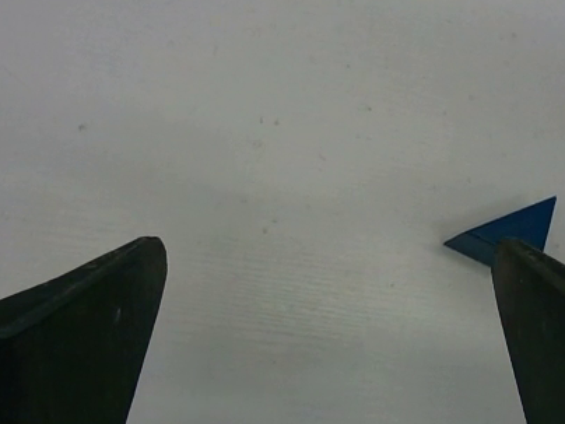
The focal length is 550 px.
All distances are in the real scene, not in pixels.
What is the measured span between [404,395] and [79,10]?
256 mm

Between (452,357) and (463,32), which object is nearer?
(452,357)

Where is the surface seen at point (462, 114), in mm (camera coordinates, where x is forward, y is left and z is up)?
(305, -104, 57)

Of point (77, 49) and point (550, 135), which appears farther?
point (550, 135)

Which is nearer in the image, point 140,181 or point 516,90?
point 140,181

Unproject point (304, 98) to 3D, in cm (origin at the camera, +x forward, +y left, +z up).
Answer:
(29.5, -1.2, 6.2)

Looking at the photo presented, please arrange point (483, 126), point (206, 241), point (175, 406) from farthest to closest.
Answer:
point (483, 126) > point (206, 241) > point (175, 406)

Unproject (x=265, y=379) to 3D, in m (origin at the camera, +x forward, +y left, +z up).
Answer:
(0.255, 0.007, -0.076)

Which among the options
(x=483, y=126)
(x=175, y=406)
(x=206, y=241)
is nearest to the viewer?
(x=175, y=406)

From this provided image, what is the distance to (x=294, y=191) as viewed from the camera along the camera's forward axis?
281mm

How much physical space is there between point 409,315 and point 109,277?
7.21 inches

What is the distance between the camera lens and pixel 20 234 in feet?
0.854

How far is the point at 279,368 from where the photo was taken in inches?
10.12

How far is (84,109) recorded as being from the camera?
0.279 metres

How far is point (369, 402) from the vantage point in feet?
0.844

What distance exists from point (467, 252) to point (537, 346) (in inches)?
6.70

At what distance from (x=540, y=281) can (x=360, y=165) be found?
0.183m

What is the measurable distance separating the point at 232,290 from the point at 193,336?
2.7cm

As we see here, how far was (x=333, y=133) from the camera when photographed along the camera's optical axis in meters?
0.292

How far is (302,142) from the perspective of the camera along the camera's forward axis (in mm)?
288

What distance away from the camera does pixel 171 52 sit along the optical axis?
11.54 inches

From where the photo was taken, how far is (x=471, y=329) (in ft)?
0.892

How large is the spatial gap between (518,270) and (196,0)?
244 millimetres
